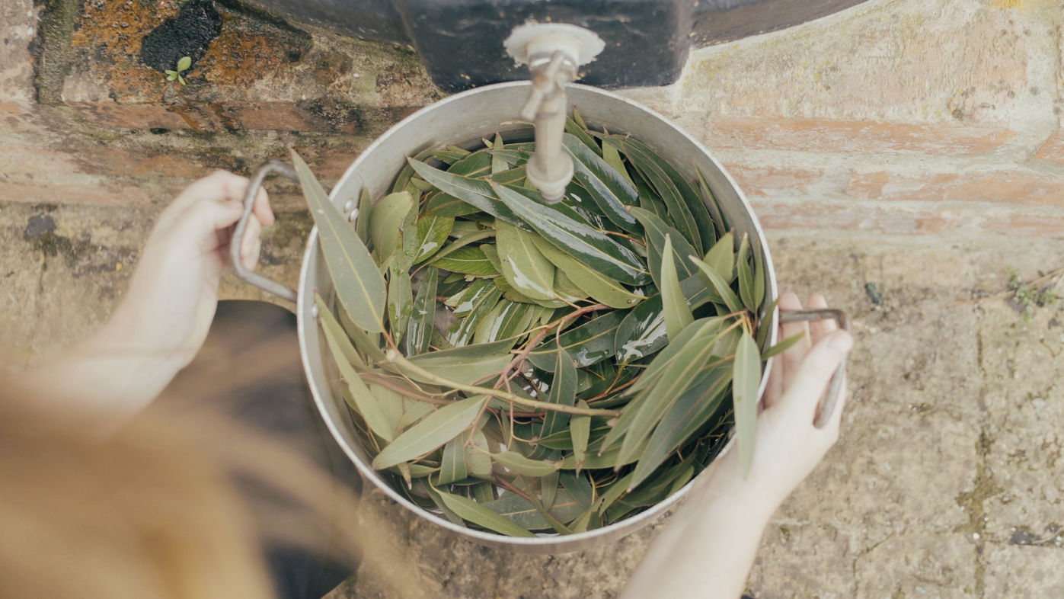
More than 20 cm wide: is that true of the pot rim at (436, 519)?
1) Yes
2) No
1) Yes
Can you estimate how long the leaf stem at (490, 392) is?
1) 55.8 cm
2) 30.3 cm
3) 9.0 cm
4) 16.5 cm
4) 16.5 cm
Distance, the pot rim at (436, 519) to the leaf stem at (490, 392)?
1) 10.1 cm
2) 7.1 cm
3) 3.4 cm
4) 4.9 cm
1) 10.1 cm
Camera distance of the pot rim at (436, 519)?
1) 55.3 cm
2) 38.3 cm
1) 55.3 cm
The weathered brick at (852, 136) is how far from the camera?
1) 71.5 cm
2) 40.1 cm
1) 71.5 cm
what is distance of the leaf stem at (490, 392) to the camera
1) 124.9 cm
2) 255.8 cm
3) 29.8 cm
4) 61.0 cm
4) 61.0 cm
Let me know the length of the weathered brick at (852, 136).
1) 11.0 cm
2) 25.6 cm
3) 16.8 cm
2) 25.6 cm
